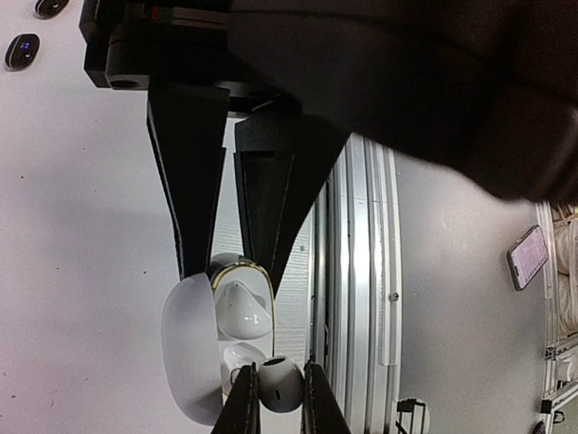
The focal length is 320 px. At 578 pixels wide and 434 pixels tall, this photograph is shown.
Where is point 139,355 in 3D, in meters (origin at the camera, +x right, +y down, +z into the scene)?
(-0.148, 0.139, 0.279)

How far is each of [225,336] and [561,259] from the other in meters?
0.97

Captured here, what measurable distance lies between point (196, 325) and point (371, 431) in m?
0.37

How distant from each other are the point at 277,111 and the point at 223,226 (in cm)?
25.6

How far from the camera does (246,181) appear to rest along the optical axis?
126 mm

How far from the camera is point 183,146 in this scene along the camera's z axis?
0.257ft

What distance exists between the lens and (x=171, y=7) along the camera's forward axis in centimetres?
6.4

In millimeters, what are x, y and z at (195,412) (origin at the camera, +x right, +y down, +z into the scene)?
(-28, 59, 83)

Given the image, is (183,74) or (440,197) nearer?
(183,74)

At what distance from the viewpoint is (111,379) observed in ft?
0.86

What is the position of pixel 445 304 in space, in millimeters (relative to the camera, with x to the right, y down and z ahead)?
(224, 125, 413)

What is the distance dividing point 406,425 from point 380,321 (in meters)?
0.16

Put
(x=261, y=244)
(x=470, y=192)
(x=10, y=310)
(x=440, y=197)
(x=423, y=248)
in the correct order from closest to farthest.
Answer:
1. (x=261, y=244)
2. (x=10, y=310)
3. (x=423, y=248)
4. (x=440, y=197)
5. (x=470, y=192)

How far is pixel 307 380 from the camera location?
8.5 cm

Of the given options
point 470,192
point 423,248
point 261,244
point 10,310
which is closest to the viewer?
point 261,244

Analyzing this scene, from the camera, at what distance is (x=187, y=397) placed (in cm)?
8.1

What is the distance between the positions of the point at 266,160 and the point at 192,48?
53mm

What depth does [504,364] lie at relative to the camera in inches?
17.16

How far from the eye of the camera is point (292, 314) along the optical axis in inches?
13.58

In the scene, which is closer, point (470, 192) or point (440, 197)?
point (440, 197)

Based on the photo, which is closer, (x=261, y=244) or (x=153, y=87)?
(x=153, y=87)

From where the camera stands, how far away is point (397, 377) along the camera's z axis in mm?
359
